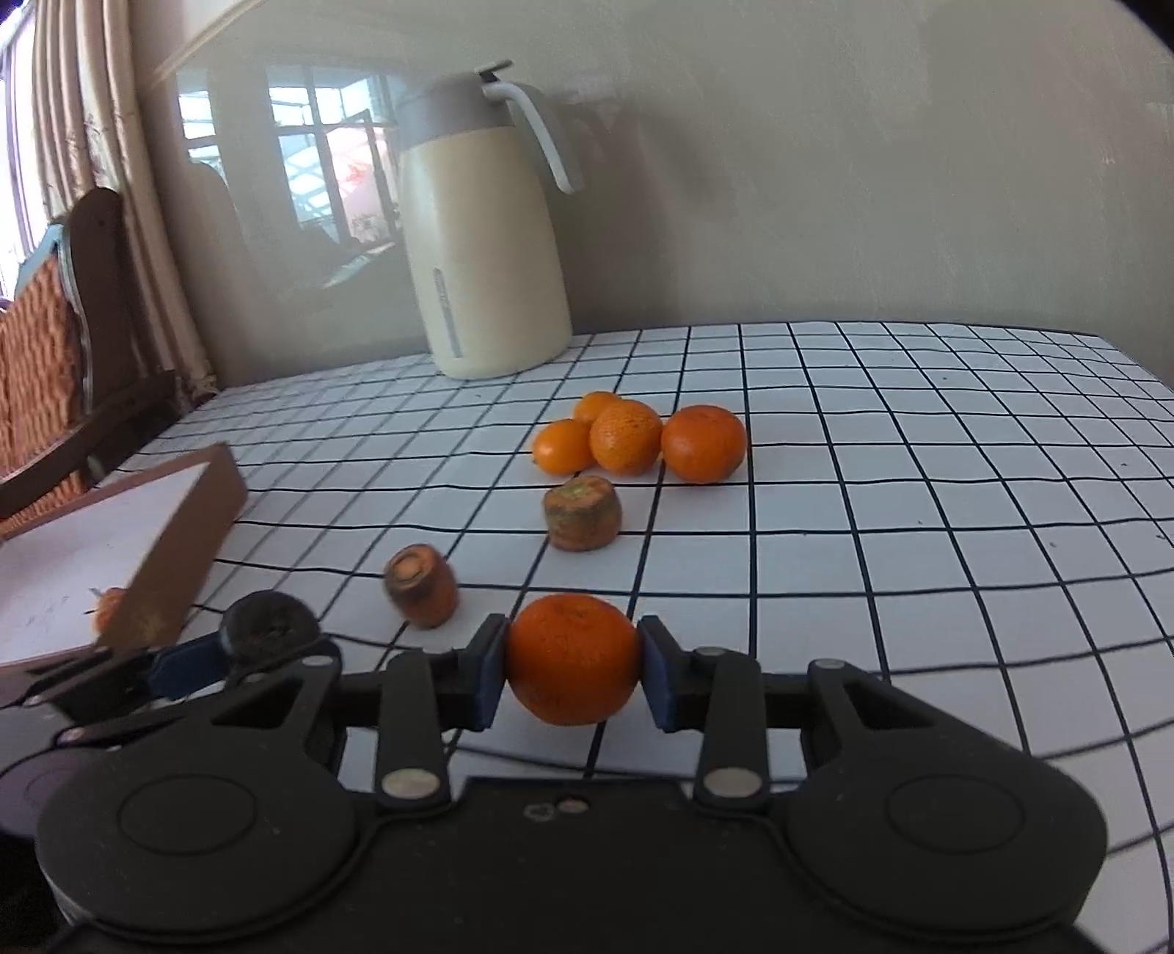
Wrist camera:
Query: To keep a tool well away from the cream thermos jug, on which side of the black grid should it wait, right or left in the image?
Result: Right.
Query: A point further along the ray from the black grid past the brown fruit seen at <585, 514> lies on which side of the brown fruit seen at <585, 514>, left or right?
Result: Left.
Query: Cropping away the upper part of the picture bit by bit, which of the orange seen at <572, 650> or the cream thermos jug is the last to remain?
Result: The orange.
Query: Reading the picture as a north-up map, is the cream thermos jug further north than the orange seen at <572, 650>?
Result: Yes.
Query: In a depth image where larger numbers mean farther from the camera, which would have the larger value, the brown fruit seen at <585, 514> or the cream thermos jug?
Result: The cream thermos jug.
